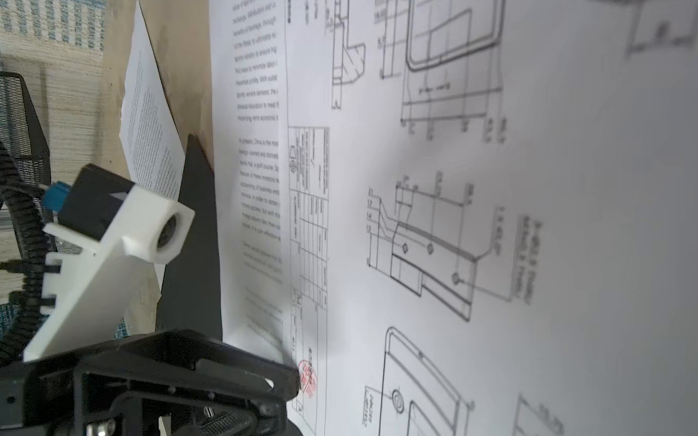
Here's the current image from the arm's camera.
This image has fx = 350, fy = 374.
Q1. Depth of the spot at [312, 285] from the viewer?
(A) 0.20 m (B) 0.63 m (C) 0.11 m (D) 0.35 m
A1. (A) 0.20 m

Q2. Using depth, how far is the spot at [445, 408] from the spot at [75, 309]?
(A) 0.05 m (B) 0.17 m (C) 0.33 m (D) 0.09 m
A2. (B) 0.17 m

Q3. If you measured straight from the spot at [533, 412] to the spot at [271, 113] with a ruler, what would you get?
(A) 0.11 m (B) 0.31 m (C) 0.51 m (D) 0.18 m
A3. (D) 0.18 m

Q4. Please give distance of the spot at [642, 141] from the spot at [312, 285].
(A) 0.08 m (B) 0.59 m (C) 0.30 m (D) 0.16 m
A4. (D) 0.16 m

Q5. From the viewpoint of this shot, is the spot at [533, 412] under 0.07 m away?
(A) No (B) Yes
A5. (A) No

